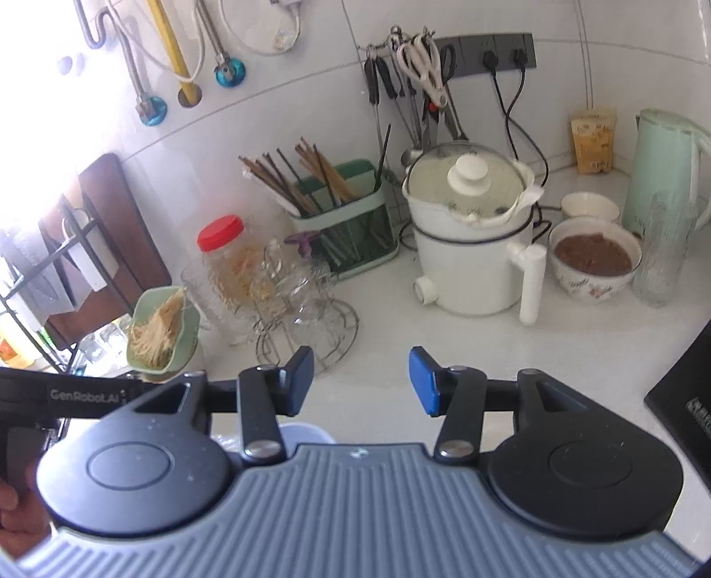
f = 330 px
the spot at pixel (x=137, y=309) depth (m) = 0.456
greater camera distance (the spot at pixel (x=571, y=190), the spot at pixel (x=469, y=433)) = spot at pixel (x=571, y=190)
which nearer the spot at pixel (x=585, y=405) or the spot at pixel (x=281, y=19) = spot at pixel (x=585, y=405)
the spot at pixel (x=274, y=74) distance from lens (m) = 0.479
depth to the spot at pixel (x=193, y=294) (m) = 0.458
